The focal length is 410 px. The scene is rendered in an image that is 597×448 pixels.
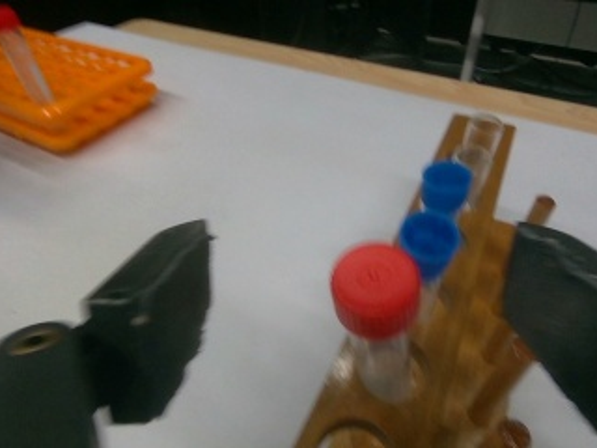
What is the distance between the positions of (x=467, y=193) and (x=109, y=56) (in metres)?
0.411

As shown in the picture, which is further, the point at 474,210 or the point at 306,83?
the point at 306,83

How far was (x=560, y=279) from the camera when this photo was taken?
0.231ft

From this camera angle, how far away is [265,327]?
0.771 ft

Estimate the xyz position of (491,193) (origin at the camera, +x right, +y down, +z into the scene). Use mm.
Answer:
(87, -14, 179)

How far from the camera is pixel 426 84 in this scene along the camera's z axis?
0.480 metres

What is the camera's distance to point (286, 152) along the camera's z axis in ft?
1.186

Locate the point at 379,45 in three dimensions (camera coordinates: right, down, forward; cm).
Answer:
(41.7, -91.2, 205.2)

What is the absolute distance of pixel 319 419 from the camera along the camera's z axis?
11.6 centimetres

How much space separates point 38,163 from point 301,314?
288mm

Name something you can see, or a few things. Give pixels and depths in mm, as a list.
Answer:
- blue-capped tubes [430, 241]: 110 mm
- wooden rack [471, 271]: 149 mm

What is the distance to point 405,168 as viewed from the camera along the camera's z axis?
0.334m

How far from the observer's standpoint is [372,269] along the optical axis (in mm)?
94

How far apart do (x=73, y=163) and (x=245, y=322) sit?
0.239 metres

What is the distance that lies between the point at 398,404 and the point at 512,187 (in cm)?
25.0

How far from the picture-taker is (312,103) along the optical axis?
421 millimetres

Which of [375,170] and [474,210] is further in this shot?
[375,170]

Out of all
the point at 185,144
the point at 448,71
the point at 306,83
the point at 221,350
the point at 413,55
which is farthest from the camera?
the point at 448,71
